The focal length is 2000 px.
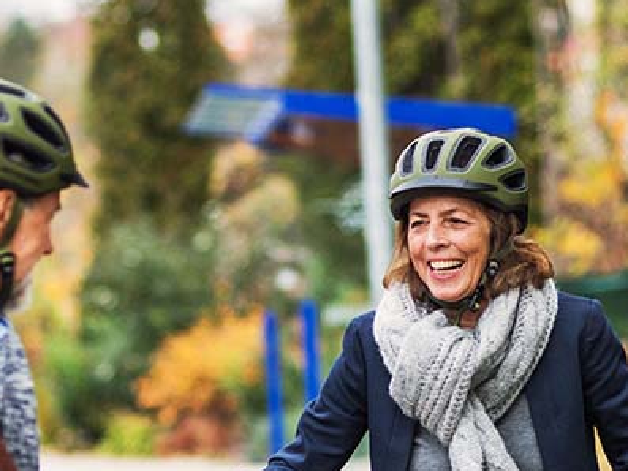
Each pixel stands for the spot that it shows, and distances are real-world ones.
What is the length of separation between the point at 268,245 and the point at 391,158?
614 cm

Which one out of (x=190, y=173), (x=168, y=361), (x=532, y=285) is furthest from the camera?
(x=190, y=173)

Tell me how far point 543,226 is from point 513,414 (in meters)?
17.7

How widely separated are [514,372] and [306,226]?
67.4 ft

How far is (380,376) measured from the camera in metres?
3.92

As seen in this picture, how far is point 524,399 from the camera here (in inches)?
152

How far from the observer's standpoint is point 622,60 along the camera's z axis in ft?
57.7

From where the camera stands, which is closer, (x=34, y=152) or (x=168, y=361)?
(x=34, y=152)

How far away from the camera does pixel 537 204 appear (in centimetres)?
2286

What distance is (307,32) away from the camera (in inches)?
1062

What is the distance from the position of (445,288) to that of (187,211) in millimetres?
24807

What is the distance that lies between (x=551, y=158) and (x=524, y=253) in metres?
17.0

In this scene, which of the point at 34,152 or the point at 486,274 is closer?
the point at 34,152

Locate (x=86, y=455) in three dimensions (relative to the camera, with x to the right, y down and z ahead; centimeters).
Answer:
(-303, 293, 2635)

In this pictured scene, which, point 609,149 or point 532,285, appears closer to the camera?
point 532,285

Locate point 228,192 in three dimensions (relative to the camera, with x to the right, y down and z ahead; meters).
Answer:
(-1.39, -0.71, 32.68)

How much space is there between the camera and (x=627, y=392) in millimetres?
3887

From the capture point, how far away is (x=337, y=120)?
64.8ft

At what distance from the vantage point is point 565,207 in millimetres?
19873

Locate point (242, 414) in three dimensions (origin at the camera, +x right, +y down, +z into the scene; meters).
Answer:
(-0.80, 2.02, 22.37)

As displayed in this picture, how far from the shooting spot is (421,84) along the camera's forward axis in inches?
980

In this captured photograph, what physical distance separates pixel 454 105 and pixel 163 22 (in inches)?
457

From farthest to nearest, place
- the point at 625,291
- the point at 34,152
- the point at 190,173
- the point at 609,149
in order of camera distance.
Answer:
1. the point at 190,173
2. the point at 609,149
3. the point at 625,291
4. the point at 34,152
